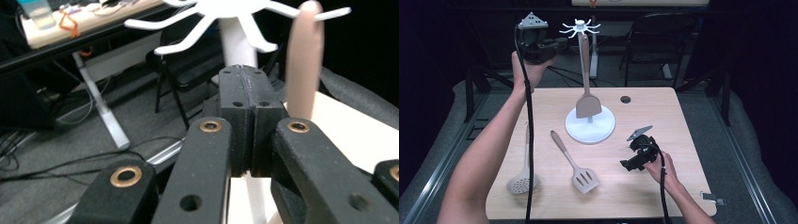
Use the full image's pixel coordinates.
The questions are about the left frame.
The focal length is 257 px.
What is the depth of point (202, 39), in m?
1.45
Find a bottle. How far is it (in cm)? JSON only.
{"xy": [33, 5], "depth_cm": 97.5}
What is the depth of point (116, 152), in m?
1.43
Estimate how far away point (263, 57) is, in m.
1.66
